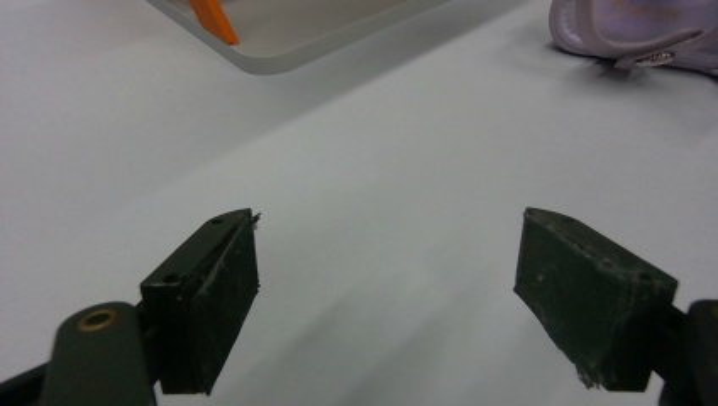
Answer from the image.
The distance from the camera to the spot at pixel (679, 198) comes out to 16.7 cm.
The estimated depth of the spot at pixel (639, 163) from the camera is 18.2 cm.
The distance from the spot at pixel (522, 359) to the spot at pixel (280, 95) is 18.1 cm.
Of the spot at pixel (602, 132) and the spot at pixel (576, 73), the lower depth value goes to the spot at pixel (602, 132).
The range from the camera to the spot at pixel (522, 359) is 12.1 cm.
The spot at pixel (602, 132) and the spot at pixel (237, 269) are 20.3 cm apart.
